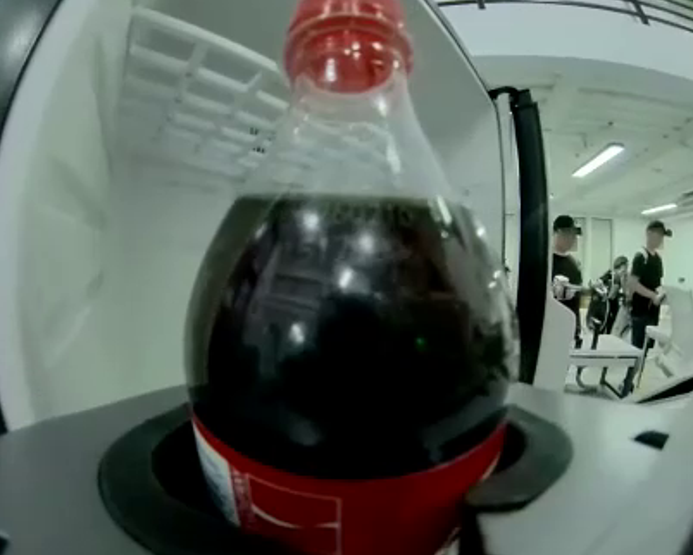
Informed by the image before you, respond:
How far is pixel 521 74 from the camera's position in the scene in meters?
1.40

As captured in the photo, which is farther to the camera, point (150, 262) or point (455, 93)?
point (455, 93)

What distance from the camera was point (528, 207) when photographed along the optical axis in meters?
0.28

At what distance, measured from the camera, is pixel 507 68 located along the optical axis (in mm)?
1360

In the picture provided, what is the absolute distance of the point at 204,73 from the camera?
0.10 meters

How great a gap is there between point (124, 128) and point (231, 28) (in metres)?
0.12

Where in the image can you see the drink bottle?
(349, 333)

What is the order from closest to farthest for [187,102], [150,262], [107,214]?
[187,102], [107,214], [150,262]

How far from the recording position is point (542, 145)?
0.26 metres

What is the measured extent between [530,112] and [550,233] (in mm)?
162

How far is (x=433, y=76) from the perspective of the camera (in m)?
0.22

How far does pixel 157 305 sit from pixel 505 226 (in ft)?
1.29

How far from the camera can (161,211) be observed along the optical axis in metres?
0.21

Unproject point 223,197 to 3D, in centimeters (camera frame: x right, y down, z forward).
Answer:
(-13.2, -8.4, 25.4)

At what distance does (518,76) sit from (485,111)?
207.2 cm

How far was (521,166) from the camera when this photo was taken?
0.28 metres

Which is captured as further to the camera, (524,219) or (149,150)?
(524,219)

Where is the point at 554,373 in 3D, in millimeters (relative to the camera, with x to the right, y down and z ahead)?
(278, 135, 293)
